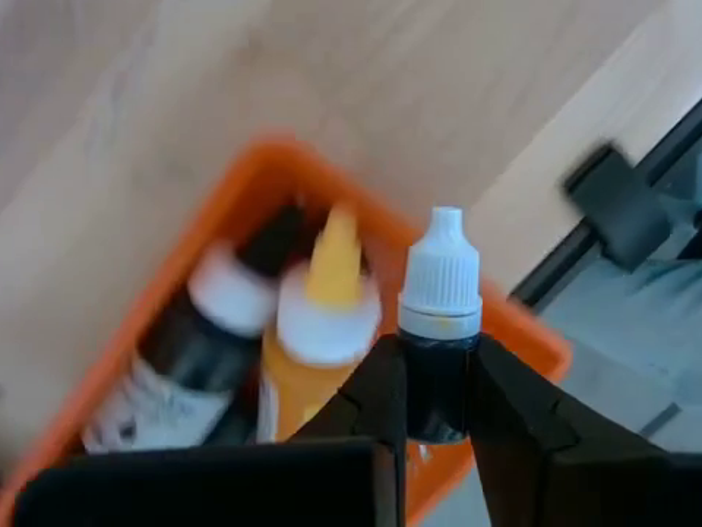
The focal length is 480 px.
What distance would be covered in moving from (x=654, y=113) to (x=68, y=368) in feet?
0.786

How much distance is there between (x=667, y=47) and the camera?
0.162 meters

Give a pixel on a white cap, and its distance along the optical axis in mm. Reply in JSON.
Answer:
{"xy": [440, 294], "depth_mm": 90}

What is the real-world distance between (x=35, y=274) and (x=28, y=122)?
1.93 inches

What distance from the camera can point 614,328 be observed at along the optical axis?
60.9 centimetres

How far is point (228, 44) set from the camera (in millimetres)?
140

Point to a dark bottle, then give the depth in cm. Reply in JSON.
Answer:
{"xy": [201, 330], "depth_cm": 13.9}

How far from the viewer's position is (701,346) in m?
0.592

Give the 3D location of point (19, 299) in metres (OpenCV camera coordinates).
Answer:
(-0.108, 0.012, 0.164)

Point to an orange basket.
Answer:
[201, 249]

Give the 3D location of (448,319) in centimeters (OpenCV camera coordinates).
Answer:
(1.9, 1.1, 9.0)

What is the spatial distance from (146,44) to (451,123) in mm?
95

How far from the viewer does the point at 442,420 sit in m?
0.095

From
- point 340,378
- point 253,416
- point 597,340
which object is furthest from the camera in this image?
point 597,340

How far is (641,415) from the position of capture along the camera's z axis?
4.317ft

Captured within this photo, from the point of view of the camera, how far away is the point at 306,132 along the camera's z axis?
6.09 inches

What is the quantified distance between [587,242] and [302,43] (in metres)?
0.136

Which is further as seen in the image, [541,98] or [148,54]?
[541,98]

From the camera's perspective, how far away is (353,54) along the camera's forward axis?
0.480ft

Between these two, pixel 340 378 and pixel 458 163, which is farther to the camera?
pixel 458 163
